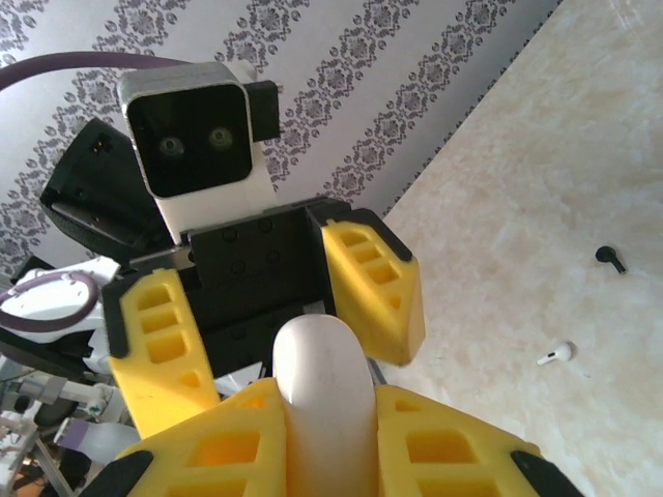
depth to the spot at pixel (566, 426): 34 centimetres
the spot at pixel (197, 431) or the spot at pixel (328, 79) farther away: the spot at pixel (328, 79)
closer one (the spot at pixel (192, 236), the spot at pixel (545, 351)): the spot at pixel (192, 236)
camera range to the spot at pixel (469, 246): 53 centimetres
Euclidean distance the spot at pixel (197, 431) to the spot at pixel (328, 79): 68 centimetres
